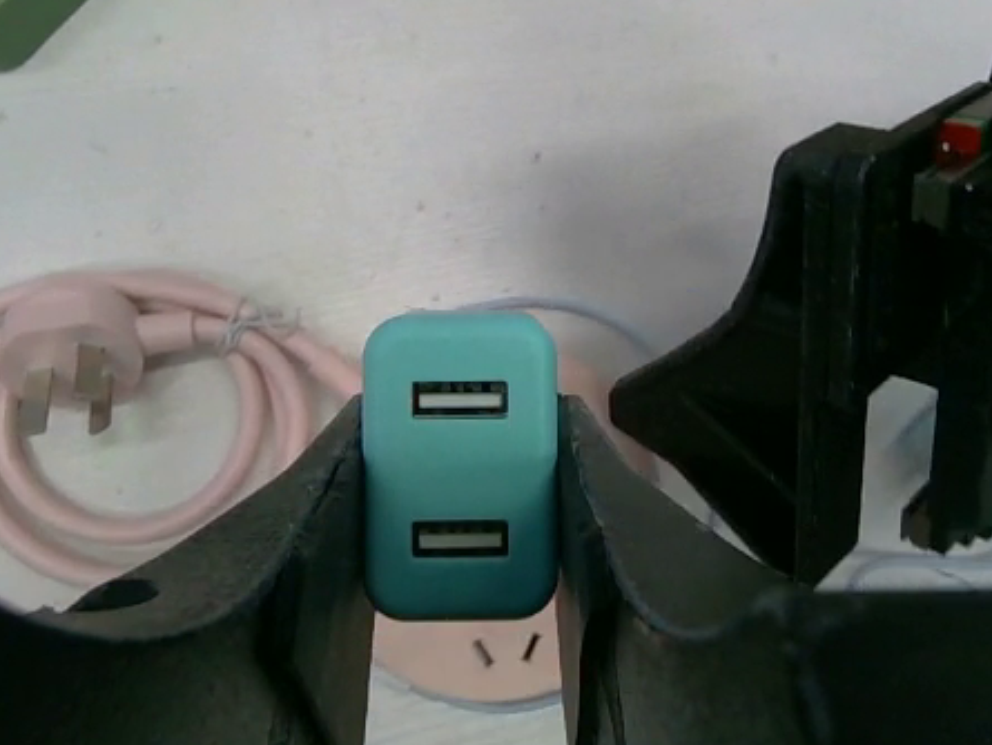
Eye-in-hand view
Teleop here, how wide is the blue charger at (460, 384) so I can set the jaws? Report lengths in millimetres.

25 millimetres

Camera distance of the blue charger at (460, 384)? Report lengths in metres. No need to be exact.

0.11 metres

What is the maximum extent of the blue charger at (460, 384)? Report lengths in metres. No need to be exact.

0.04 metres

